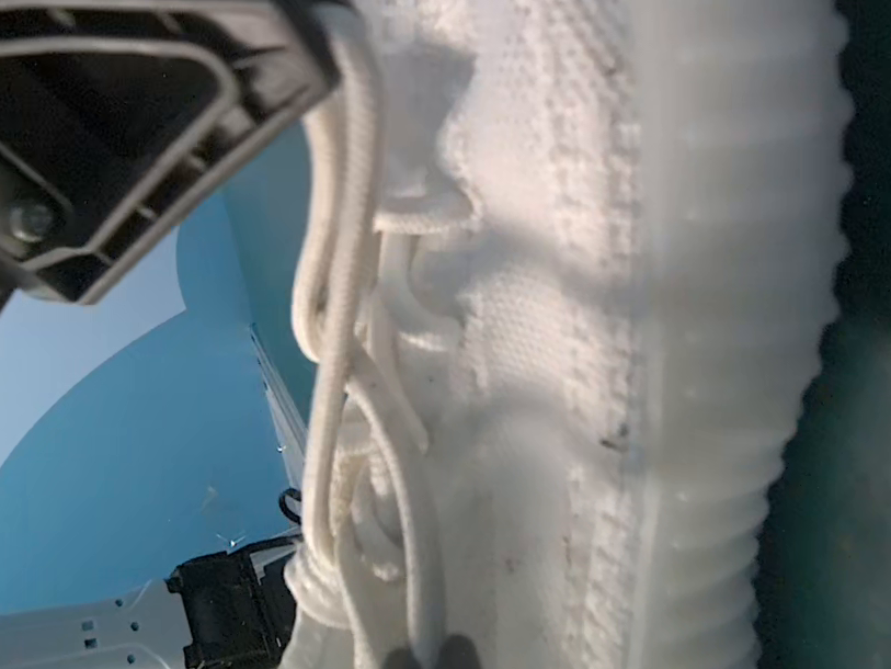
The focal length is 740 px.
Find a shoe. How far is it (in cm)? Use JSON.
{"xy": [564, 306], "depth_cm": 9.9}
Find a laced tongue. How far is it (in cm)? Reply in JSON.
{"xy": [345, 256], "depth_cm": 10.4}
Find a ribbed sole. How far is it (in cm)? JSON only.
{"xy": [740, 32], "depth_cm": 7.7}
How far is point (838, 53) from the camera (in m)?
0.080
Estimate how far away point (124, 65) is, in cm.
10.3
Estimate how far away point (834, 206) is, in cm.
8.5
